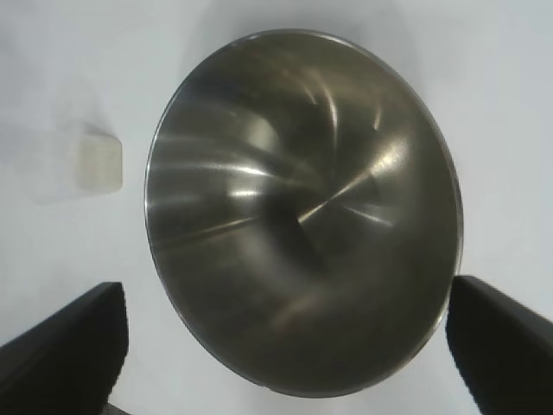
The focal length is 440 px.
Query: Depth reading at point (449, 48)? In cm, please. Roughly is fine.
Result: 31
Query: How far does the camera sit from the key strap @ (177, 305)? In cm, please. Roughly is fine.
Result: not in the image
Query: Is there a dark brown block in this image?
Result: no
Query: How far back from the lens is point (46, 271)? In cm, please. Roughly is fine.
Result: 50
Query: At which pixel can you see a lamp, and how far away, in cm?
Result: no lamp in view
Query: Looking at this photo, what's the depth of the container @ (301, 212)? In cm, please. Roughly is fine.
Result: 33
